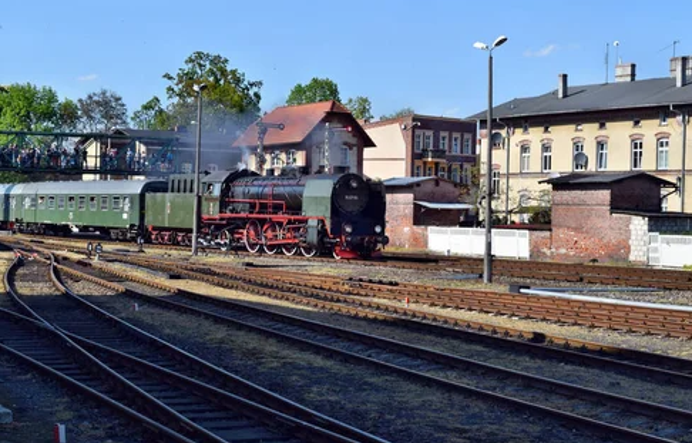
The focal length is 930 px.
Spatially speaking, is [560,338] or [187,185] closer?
[560,338]

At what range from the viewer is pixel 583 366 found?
1392 centimetres

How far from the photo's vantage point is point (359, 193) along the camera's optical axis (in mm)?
35647

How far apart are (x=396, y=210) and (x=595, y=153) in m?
14.1

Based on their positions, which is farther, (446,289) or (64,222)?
(64,222)

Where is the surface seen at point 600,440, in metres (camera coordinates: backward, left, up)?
(-9.53, -2.60, -2.24)

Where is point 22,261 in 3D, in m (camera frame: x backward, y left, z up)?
(-32.80, 11.32, -1.39)

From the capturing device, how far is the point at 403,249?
1918 inches

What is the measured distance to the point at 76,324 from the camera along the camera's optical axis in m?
17.9

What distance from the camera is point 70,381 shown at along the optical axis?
1192 centimetres

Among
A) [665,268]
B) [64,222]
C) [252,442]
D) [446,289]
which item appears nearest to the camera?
[252,442]

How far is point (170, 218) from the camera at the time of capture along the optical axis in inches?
1702

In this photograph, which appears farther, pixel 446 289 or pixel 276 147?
pixel 276 147

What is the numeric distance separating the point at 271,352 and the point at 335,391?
126 inches

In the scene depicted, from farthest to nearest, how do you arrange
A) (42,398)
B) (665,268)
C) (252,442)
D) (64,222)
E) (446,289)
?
(64,222)
(665,268)
(446,289)
(42,398)
(252,442)

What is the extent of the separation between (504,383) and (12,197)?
5309cm

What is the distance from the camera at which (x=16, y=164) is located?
60.9 meters

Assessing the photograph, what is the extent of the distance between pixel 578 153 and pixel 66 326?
44.2m

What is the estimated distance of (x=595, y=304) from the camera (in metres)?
20.4

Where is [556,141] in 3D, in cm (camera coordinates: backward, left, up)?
(-5829, -1314, 499)

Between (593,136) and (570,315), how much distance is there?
3891cm

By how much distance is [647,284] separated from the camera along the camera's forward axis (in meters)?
27.5

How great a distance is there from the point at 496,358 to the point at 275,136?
60212mm
